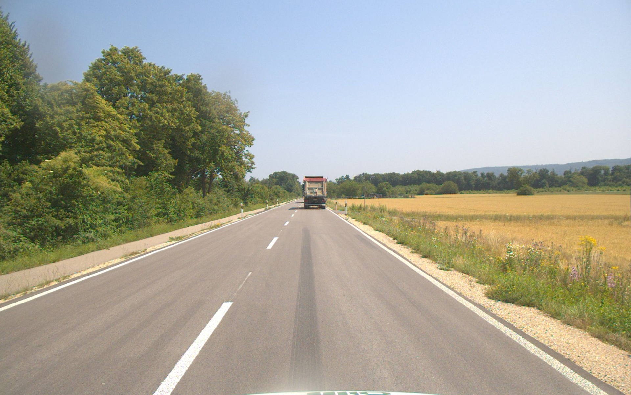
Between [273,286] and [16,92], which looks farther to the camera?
[16,92]

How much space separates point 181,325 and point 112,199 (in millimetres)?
19008

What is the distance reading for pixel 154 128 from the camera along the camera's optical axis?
43059mm

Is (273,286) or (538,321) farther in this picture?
(273,286)

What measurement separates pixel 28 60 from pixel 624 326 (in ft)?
85.8

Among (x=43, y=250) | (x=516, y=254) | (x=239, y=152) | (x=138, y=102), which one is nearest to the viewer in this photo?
(x=516, y=254)

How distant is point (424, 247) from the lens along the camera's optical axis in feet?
48.3

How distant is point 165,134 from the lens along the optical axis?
4320 cm

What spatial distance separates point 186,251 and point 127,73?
93.2 feet

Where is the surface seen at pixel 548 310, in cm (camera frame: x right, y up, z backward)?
(330, -160, -769)

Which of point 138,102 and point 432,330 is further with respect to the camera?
point 138,102

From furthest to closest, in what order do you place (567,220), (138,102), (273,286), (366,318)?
(138,102) → (567,220) → (273,286) → (366,318)

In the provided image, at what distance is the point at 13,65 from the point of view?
81.9 feet

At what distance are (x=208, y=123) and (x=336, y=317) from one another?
5145 centimetres

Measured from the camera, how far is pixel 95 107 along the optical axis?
32744 millimetres

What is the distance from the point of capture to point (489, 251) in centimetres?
1396

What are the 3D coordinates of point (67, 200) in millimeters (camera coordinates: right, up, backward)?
(-9616, -227, -20137)

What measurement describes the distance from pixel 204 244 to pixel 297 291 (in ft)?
32.1

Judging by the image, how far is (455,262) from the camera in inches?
487

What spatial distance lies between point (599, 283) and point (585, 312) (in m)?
3.00

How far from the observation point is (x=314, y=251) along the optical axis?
14.7 m

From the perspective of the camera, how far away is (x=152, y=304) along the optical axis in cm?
777

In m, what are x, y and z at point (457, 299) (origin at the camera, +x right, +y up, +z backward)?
(2.07, -1.51, -8.02)
